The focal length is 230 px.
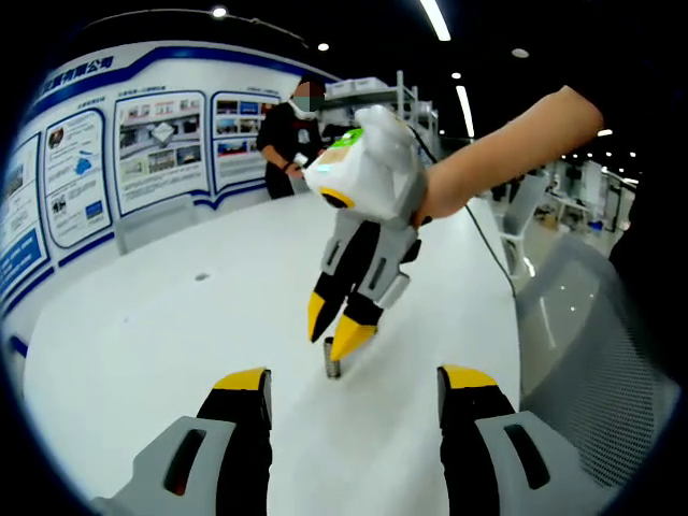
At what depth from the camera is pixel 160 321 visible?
0.953 feet

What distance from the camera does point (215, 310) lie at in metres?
0.337

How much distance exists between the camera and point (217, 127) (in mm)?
1701

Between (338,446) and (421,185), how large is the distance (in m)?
0.236

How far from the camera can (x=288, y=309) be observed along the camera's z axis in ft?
1.145

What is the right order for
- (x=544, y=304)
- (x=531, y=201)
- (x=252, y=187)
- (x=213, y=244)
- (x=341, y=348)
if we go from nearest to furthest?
(x=341, y=348), (x=544, y=304), (x=213, y=244), (x=531, y=201), (x=252, y=187)

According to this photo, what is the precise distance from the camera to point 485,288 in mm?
387

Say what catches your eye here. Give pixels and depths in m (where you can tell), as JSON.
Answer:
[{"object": "person", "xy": [294, 131], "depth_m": 1.311}, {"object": "mesh chair", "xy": [602, 321]}]

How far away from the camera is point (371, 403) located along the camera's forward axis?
202 mm

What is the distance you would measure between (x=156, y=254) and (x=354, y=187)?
31.64 inches

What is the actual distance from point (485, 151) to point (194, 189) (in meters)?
2.323

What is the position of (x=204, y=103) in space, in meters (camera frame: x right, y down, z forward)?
(-1.408, -1.548, 1.459)

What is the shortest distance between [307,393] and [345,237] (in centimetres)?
16.9

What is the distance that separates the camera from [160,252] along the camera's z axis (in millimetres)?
589

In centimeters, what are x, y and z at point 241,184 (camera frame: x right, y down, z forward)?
(-119.4, -87.0, 219.6)

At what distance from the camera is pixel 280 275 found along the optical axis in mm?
448

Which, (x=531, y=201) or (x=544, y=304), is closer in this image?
(x=544, y=304)

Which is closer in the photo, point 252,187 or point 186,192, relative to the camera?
point 186,192
